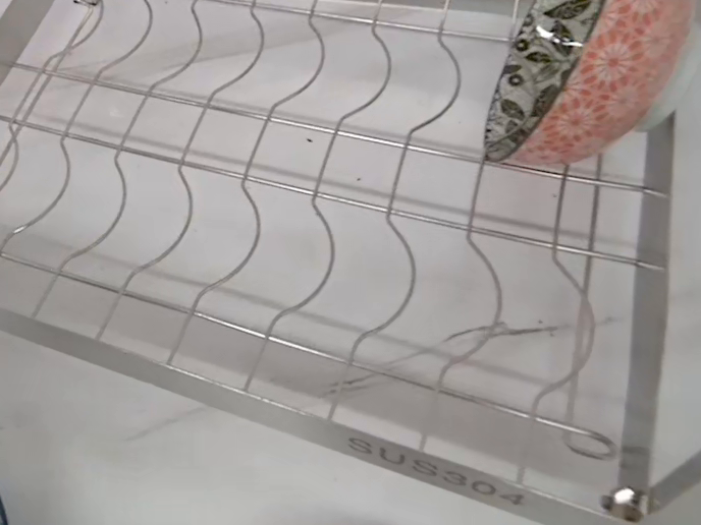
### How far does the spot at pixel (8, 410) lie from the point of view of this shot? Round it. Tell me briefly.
The spot at pixel (8, 410) sits about 33 centimeters away.

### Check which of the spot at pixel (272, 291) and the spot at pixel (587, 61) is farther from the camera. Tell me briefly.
It would be the spot at pixel (272, 291).

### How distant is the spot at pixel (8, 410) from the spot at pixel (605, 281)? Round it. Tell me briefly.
That's roughly 31 centimeters.

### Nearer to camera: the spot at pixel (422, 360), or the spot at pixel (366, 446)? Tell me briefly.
Going with the spot at pixel (366, 446).

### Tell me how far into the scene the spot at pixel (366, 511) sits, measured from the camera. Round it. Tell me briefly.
It's 32 centimeters away.

